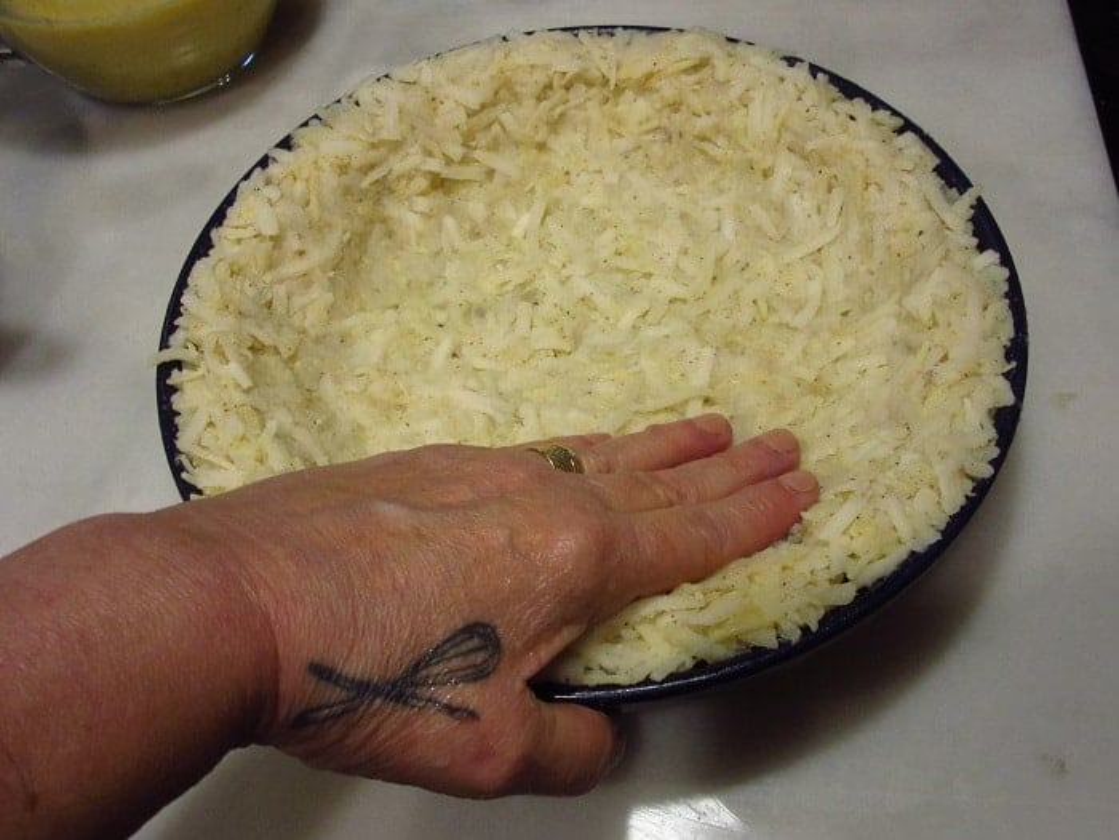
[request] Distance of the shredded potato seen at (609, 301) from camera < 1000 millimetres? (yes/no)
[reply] yes
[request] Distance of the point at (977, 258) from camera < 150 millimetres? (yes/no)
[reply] no
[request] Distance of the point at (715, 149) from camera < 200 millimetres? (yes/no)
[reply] no
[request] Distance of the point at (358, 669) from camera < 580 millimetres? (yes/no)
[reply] yes
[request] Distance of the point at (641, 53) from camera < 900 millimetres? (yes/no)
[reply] yes
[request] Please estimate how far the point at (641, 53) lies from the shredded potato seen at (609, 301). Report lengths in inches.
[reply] About 2.9 inches.
